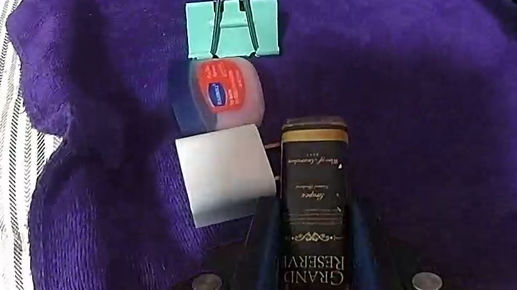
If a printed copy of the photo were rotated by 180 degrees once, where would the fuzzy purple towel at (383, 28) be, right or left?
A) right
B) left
B) left
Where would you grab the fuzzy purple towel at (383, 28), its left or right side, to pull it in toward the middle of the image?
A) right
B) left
B) left
